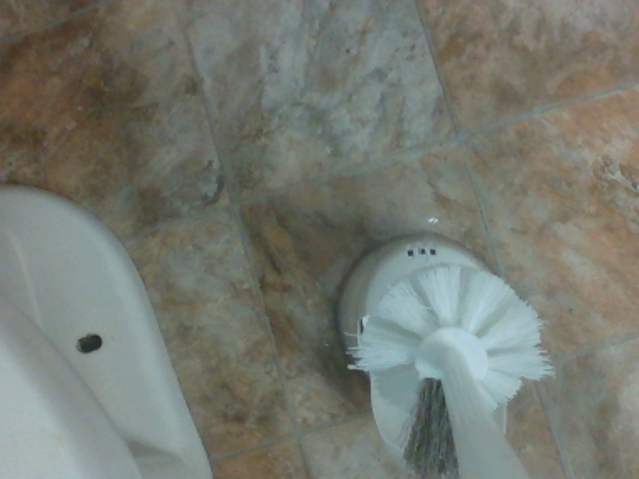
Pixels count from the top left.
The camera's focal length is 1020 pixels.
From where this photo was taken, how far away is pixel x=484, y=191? 84 cm
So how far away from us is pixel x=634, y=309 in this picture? 81 cm
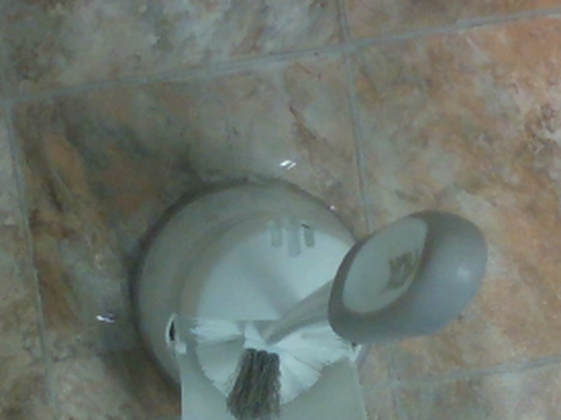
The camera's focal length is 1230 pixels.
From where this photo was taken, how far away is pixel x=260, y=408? 59 cm
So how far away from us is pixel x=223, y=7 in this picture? 74 cm
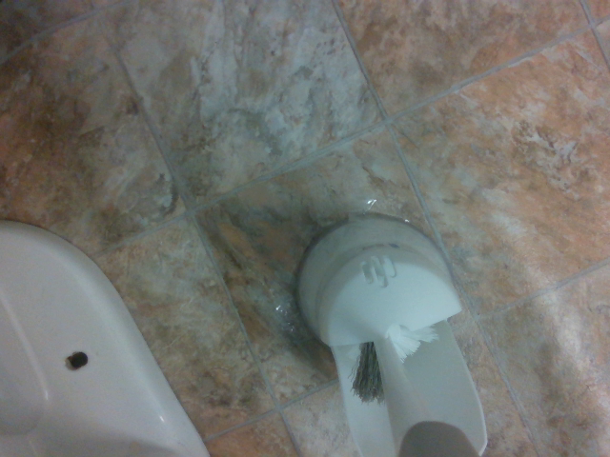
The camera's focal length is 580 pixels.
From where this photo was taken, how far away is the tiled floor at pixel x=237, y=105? 52 cm
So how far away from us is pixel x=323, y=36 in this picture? 52 cm
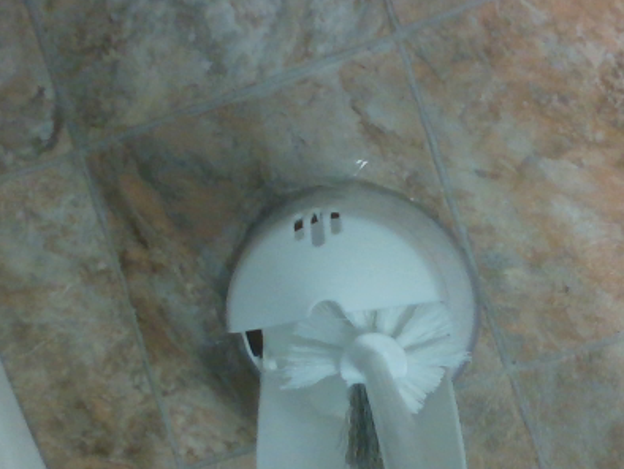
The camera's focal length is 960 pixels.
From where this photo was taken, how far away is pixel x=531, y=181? 54 cm
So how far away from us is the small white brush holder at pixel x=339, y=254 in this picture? 37 cm
